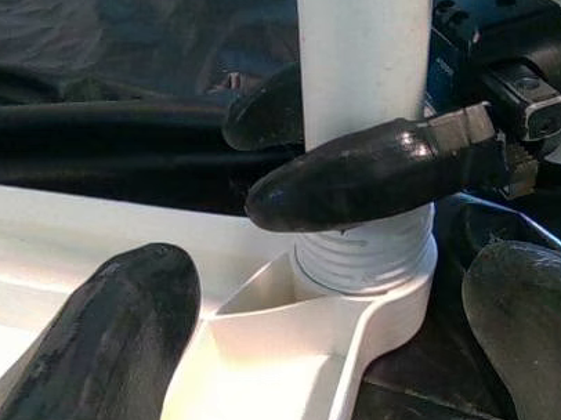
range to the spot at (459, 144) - 15.3 cm.
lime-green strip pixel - No lime-green strip visible.
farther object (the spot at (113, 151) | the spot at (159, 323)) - The spot at (113, 151).
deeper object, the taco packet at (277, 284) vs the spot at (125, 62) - Not in this picture.
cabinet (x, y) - Not in frame.
